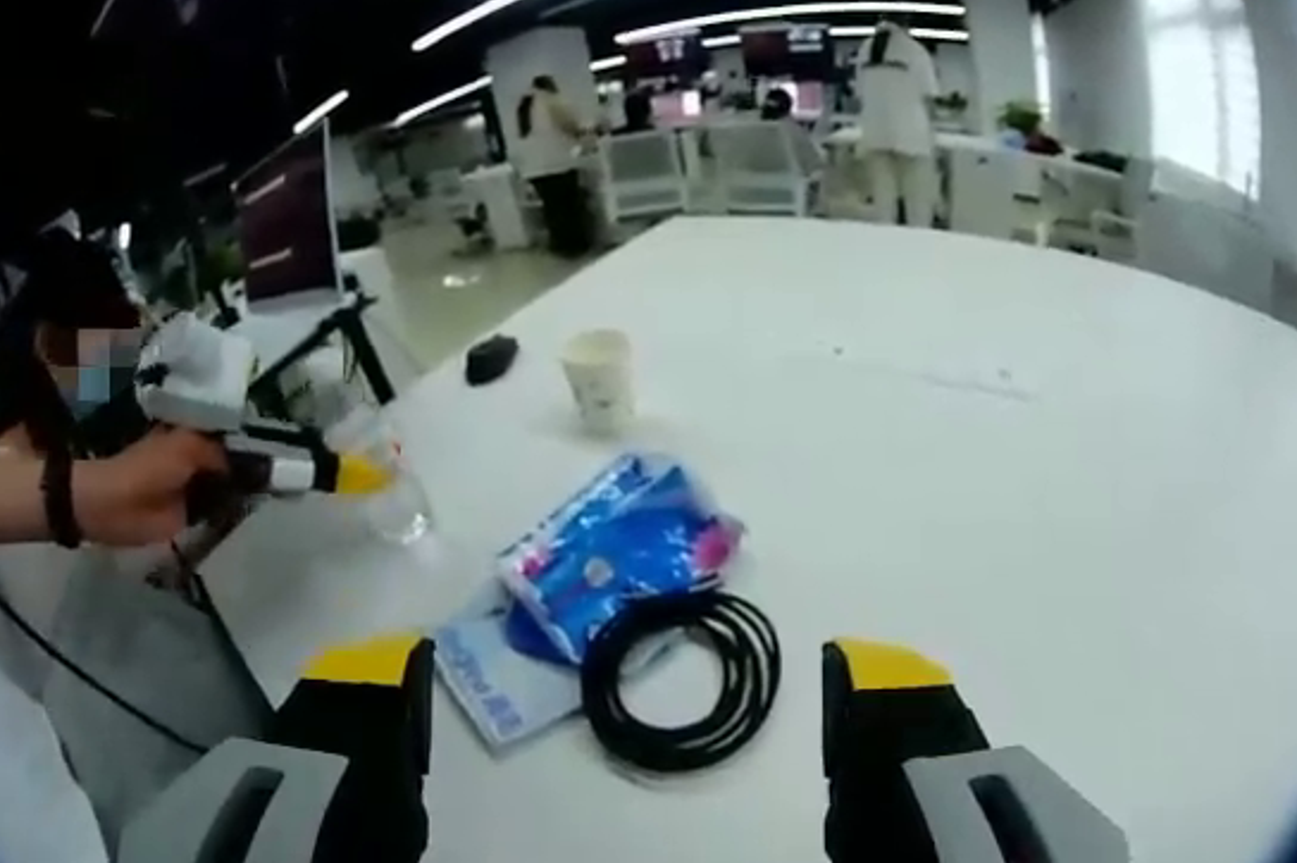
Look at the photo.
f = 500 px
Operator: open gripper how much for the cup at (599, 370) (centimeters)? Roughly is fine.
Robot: 5 centimeters
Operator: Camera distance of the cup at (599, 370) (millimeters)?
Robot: 438 millimeters
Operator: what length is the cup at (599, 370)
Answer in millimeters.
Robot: 102 millimeters
